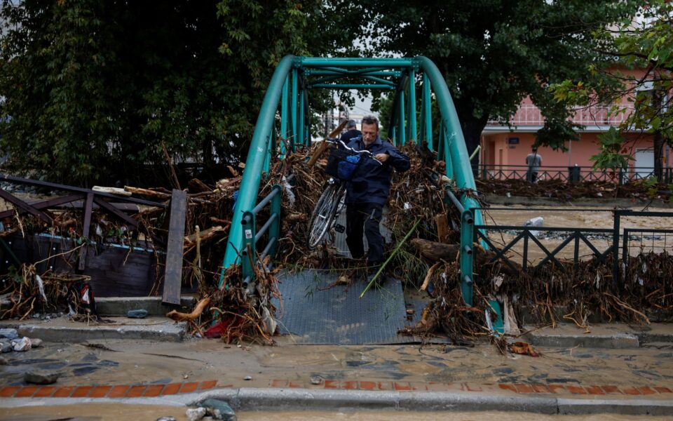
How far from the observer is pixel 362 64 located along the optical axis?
1237cm

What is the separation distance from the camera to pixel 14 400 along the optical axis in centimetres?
466

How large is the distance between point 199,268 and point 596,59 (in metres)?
19.1

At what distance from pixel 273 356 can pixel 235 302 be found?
813 millimetres

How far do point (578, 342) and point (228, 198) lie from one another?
14.5ft

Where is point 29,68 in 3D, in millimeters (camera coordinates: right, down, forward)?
(-7243, -3345, 16484)

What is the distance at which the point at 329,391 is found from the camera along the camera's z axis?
193 inches

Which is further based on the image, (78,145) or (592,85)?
(78,145)

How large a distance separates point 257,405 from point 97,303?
2.80 m

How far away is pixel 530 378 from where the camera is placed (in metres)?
5.40

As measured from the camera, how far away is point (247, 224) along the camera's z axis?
6.72m

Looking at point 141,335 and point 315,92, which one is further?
point 315,92

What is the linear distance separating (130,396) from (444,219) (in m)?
4.18

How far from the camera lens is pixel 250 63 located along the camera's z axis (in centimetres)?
1588

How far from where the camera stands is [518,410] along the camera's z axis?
4.80 m

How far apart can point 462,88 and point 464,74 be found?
166 cm

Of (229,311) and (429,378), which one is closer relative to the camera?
(429,378)

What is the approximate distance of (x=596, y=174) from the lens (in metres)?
30.2

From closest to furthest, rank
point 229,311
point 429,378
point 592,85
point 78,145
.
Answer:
point 429,378, point 229,311, point 592,85, point 78,145

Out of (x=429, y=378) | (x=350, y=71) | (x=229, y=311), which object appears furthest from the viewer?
(x=350, y=71)

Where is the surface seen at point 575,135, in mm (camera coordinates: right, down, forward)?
(8908, -2812, 26109)

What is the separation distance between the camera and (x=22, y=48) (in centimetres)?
1727

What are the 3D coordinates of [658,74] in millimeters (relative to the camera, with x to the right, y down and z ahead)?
(3566, -1502, 7746)
